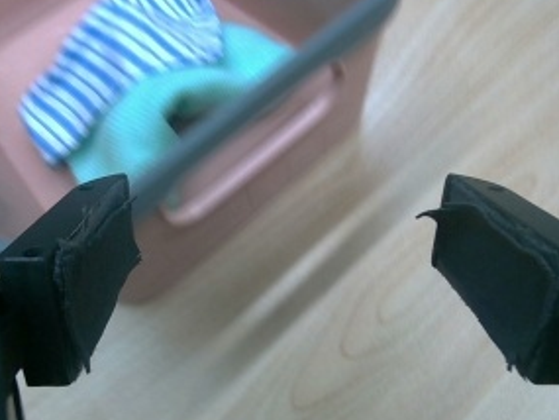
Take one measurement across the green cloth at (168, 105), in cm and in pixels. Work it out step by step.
Physical span ≈ 12.4 cm
Opposite edges: (76, 179), (259, 33)
Apparent span = √((259 - 76)² + (179 - 33)²) = 234 px
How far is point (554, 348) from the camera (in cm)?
6.9
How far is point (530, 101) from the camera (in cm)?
22.4
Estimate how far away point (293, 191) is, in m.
0.219
